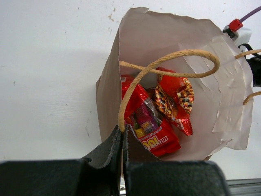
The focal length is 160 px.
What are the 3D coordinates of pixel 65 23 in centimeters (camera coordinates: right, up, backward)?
(-18.8, 20.9, -43.6)

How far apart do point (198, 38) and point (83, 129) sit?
0.31 meters

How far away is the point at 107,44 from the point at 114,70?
0.33 metres

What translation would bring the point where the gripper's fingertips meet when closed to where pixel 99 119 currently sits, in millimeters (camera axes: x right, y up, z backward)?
(-69, -22, -214)

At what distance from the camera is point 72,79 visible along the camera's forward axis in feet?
1.32

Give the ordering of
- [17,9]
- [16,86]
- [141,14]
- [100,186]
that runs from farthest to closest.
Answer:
1. [17,9]
2. [16,86]
3. [141,14]
4. [100,186]

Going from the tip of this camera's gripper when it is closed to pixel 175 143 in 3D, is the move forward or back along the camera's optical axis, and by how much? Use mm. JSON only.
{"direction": "forward", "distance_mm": 98}

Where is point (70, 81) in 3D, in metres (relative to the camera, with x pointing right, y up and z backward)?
(-0.158, 0.045, -0.401)

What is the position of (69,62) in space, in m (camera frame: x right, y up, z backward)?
(-0.166, 0.095, -0.412)

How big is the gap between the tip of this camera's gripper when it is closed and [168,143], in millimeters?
125

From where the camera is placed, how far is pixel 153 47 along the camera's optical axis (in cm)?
26.0

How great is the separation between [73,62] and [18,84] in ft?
0.45

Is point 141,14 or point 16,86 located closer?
point 141,14

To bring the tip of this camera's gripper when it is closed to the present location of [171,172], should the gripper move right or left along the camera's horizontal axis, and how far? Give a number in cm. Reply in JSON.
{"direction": "right", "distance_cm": 1.6}

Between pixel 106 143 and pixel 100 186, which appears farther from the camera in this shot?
pixel 106 143

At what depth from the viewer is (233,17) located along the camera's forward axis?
2.005 feet

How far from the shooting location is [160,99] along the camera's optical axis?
25.2cm

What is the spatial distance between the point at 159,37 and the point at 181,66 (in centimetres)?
7.4

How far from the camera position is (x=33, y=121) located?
35.9 cm

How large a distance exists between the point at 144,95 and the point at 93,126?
195 mm

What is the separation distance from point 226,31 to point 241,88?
0.643 ft

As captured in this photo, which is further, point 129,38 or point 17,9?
point 17,9

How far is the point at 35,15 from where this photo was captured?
42.1 cm

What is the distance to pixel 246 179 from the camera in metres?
0.46

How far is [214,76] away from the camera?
255 millimetres

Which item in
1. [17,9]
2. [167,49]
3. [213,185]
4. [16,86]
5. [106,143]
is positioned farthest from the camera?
[17,9]

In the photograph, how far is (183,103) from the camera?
0.824 ft
